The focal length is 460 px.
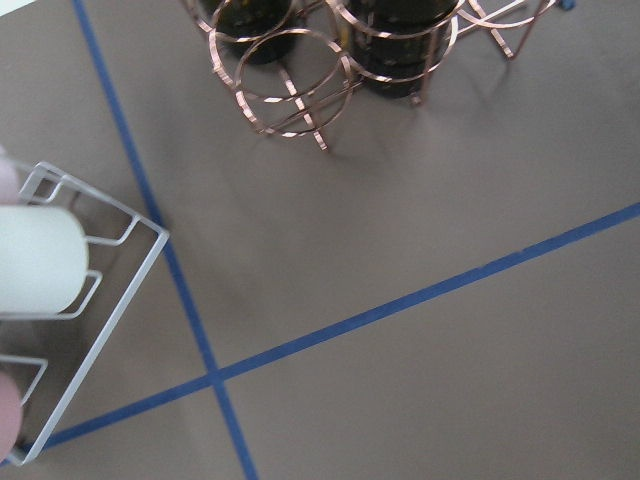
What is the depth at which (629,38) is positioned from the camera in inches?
15.20

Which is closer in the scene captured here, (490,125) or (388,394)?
(388,394)

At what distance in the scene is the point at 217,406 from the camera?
36.0 cm

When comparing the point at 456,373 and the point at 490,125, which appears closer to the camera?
the point at 456,373

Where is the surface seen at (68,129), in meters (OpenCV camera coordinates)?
(-0.222, -0.099, 0.408)

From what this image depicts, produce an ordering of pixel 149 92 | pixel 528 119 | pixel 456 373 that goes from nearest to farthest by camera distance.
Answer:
pixel 456 373
pixel 528 119
pixel 149 92

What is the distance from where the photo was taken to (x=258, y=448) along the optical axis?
1.158 feet

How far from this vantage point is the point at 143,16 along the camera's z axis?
1.380ft

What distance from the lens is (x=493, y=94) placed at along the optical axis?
0.386 m

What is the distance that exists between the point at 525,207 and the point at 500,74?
11.6cm

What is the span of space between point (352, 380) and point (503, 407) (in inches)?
4.46

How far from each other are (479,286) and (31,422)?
371mm

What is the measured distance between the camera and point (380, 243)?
372 millimetres

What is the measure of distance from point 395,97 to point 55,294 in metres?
0.293

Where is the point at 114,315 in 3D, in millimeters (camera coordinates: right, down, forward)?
(-167, 60, 378)

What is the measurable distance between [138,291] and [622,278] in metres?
0.381

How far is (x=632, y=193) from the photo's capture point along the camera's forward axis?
1.195 ft

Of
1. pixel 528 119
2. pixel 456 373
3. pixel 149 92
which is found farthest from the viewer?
pixel 149 92

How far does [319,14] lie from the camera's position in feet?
1.337

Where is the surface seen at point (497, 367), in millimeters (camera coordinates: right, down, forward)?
(134, 95, 350)

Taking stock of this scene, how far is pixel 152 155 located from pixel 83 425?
22.6 centimetres

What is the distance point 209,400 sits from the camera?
1.186ft
